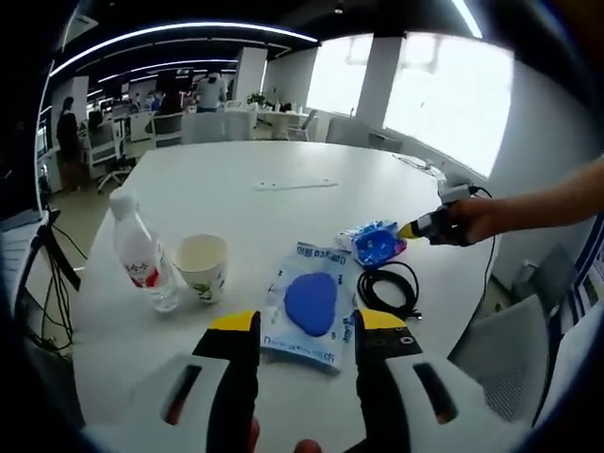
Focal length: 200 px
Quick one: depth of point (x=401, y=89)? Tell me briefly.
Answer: From the lens, point (x=401, y=89) is about 226.2 centimeters away.
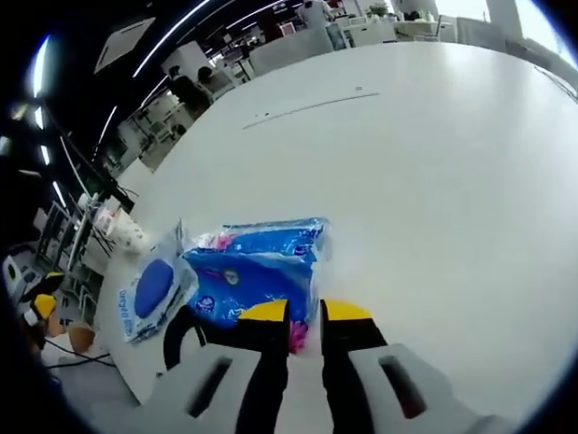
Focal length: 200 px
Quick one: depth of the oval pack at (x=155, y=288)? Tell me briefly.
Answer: From the lens, the oval pack at (x=155, y=288) is about 21.0 centimeters away.
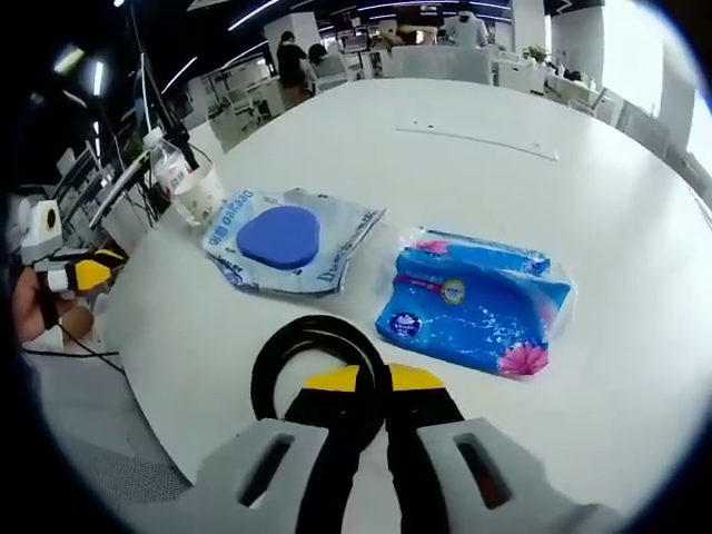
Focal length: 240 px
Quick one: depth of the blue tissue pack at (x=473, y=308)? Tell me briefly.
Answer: From the lens, the blue tissue pack at (x=473, y=308) is about 15.5 centimeters away.
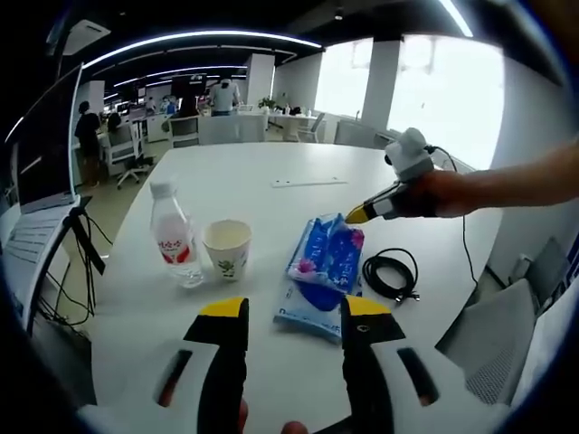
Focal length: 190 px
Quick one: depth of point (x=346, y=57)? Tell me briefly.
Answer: From the lens, point (x=346, y=57) is about 301.2 centimeters away.
